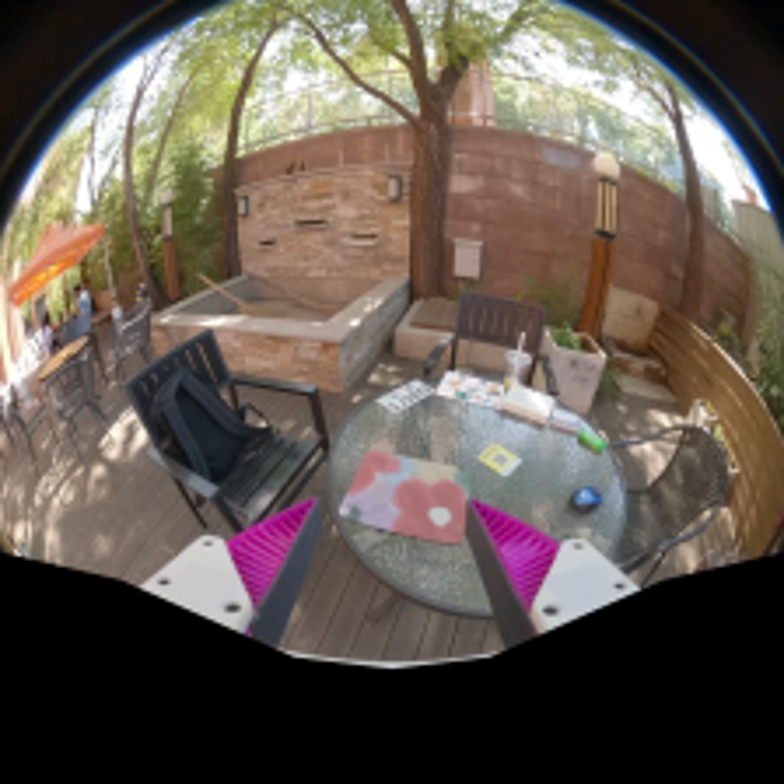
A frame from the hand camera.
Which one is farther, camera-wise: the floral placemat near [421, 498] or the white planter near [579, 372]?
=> the white planter
